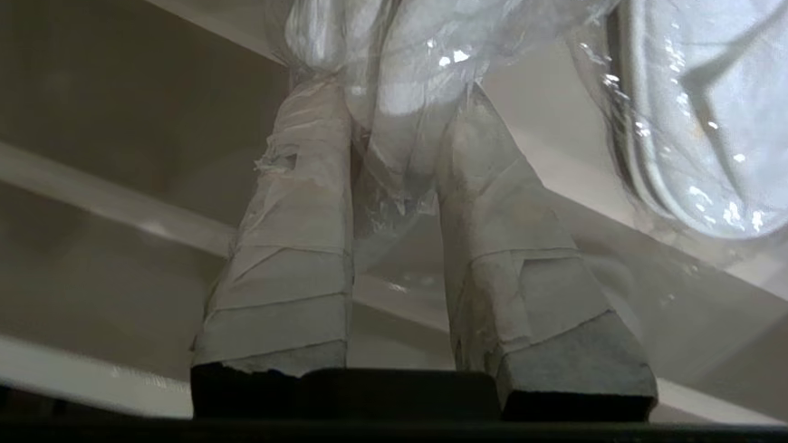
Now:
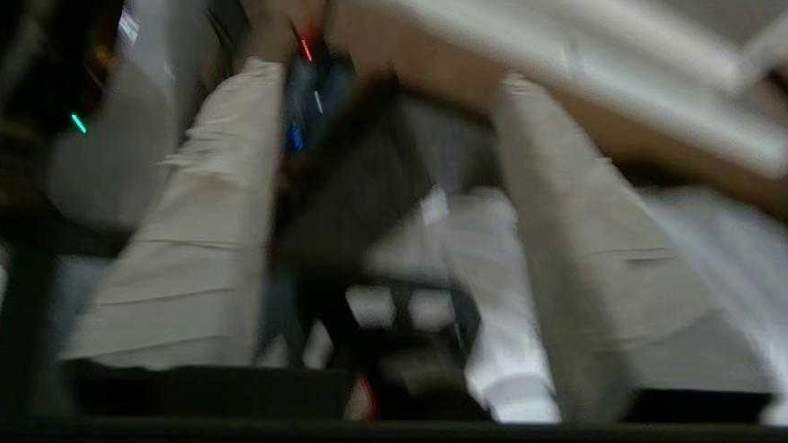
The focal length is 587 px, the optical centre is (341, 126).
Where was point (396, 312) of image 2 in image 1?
out of view
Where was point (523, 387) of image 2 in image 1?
out of view
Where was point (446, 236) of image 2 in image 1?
out of view
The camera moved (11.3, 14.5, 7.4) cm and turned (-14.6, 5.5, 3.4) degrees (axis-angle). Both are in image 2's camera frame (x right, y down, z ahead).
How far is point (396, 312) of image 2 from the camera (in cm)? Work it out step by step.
Match in image 1: out of view, so can't triangulate
Estimated depth ≈ 36.7 cm
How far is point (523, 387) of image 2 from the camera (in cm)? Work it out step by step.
Match in image 1: out of view, so can't triangulate
Estimated depth ≈ 71.9 cm
